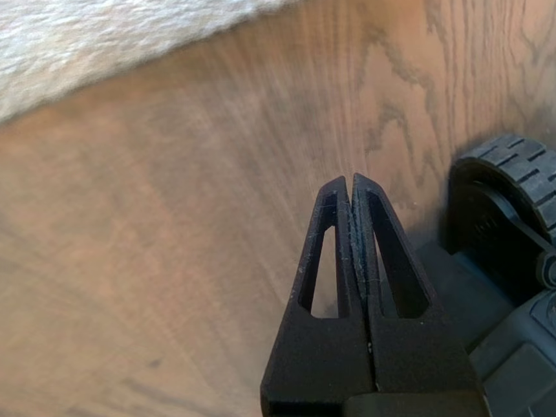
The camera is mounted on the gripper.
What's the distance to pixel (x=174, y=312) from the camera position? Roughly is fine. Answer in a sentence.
I'd say 40cm.
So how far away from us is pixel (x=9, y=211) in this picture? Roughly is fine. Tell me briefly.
Maybe 27cm.
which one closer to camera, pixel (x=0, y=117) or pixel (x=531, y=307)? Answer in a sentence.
That's pixel (x=0, y=117).
